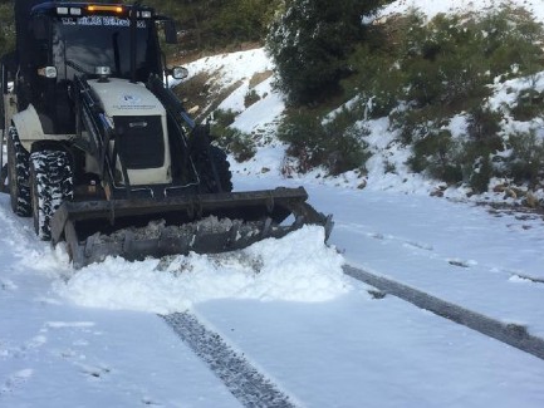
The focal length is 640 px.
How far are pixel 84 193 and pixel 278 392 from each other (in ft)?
15.0

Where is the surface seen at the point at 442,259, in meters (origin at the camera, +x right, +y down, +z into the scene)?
(1.70, 0.55, 6.47)

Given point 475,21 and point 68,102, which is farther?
point 475,21

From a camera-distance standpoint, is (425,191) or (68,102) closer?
(68,102)

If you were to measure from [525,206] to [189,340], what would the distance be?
5957mm

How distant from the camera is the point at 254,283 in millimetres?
5453

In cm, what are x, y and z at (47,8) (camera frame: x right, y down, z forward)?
(-272, -237, 760)

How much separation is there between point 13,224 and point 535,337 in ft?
22.0

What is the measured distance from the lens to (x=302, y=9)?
1574cm

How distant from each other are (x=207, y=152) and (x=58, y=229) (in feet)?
7.32

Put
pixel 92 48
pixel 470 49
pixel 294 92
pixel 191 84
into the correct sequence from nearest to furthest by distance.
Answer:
1. pixel 92 48
2. pixel 470 49
3. pixel 294 92
4. pixel 191 84

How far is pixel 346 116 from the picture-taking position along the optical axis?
526 inches

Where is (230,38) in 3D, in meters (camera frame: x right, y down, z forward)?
(-1.90, -7.54, 29.03)

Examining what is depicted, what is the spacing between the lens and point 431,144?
35.5ft

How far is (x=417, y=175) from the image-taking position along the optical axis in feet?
35.6

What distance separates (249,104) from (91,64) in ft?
40.1

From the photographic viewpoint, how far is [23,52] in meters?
8.84

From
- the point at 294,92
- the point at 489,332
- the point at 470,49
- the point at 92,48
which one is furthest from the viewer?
the point at 294,92

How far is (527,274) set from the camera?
19.3 ft

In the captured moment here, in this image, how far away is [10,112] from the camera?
10.0 metres

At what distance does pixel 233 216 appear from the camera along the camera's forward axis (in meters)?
6.73

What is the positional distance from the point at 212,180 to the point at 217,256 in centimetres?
185

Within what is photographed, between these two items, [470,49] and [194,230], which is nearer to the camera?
[194,230]
